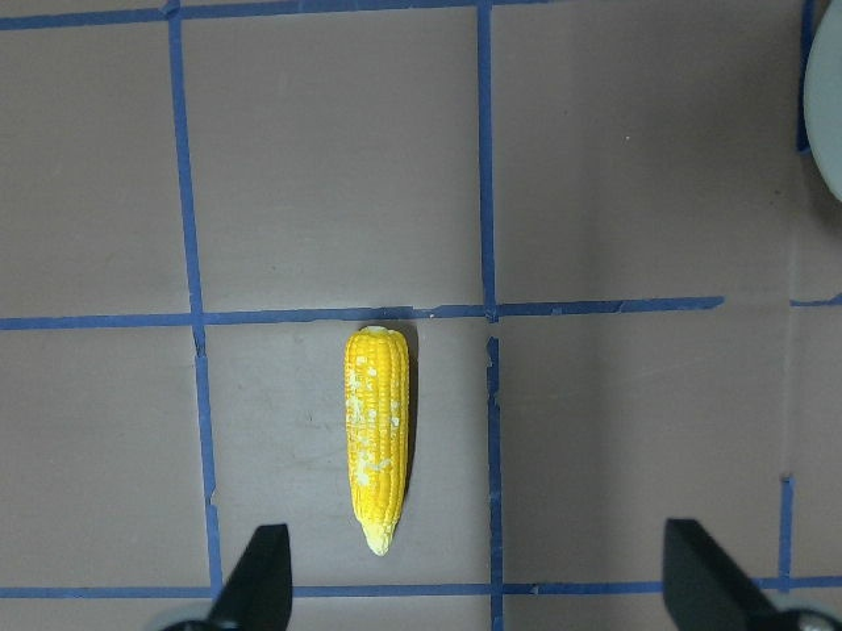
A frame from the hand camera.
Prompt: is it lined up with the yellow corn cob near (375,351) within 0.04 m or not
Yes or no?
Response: No.

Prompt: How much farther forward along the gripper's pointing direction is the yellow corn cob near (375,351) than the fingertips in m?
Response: 0.29 m.

